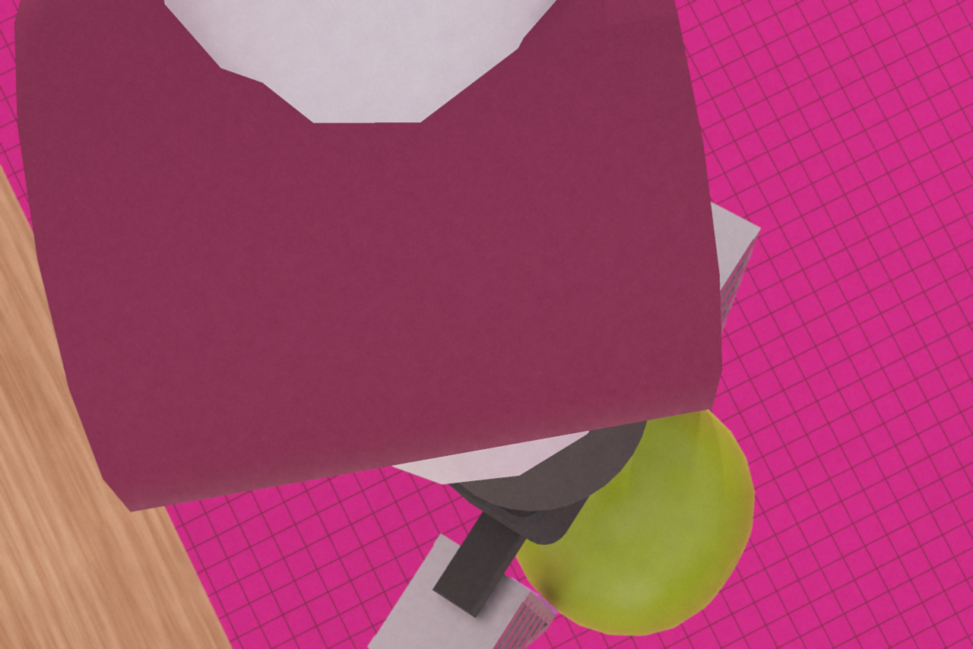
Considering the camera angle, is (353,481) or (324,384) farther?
(353,481)

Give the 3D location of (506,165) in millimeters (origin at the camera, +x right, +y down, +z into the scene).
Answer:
(3, -25, 290)

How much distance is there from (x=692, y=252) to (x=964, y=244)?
0.56m

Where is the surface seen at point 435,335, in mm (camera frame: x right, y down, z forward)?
(-8, 2, 298)

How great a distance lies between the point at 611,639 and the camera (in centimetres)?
80.8

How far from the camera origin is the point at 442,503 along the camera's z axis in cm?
81.4

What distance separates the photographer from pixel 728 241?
503 mm

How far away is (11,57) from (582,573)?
16.85 inches

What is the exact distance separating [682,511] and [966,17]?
0.40 metres

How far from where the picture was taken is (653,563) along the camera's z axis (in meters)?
0.53

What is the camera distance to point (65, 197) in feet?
0.95

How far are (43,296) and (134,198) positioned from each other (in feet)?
5.00

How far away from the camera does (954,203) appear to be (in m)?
0.83

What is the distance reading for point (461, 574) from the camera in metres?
0.49

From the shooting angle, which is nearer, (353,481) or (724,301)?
(724,301)

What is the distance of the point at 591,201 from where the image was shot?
292 millimetres

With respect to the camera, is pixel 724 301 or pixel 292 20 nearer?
pixel 292 20

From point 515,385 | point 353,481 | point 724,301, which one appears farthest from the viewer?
point 353,481

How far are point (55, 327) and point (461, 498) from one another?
53.2 cm

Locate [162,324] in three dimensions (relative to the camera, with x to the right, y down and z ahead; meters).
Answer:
(-0.051, 0.000, 0.293)

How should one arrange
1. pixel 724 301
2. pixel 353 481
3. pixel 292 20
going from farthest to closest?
pixel 353 481
pixel 724 301
pixel 292 20

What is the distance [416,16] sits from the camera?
282 millimetres

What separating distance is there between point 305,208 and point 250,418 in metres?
0.04
